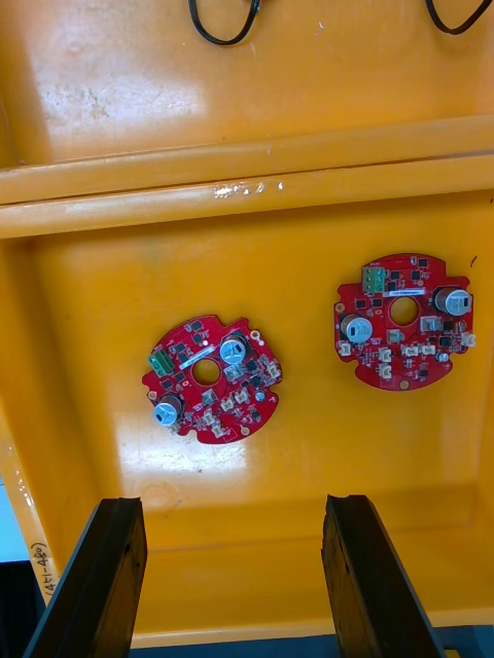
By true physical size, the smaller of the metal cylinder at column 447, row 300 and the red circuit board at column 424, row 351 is the metal cylinder.
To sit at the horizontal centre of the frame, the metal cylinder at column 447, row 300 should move left.
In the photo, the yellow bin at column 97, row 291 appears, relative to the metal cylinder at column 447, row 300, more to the left.
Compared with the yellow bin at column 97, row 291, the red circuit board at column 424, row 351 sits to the right in the photo.
